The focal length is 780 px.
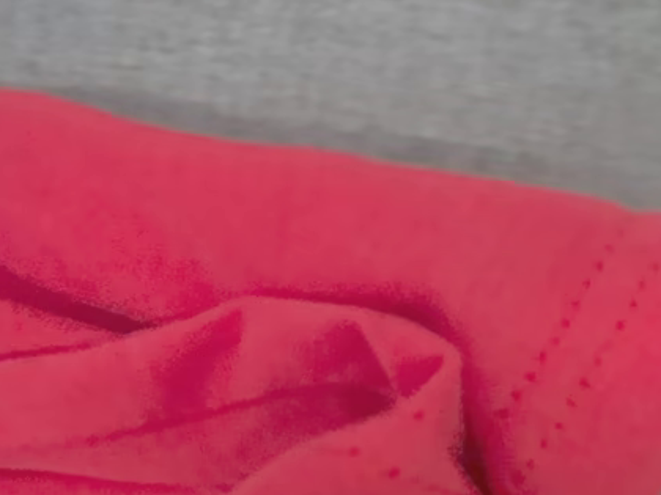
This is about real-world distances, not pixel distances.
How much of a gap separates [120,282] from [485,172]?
5.6cm

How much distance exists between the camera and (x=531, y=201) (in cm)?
10.5

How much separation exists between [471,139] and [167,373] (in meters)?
0.056

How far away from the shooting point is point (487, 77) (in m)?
0.121

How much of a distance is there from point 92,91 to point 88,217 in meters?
0.026

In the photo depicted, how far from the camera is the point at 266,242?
0.385ft

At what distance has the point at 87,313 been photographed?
0.128 meters

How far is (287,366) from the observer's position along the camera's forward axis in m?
0.112

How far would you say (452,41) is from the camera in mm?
124

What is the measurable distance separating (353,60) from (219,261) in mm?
38

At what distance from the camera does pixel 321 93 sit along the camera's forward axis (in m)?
0.129

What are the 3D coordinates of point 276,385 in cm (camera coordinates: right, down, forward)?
(-0.7, 2.0, 11.3)

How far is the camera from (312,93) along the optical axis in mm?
130

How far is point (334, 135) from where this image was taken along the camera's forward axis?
0.127 metres

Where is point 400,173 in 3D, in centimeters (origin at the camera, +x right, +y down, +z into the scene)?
(1.0, -1.0, 11.4)

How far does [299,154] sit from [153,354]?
1.37 inches

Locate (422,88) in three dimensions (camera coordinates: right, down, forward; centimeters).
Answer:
(1.4, -2.4, 12.4)
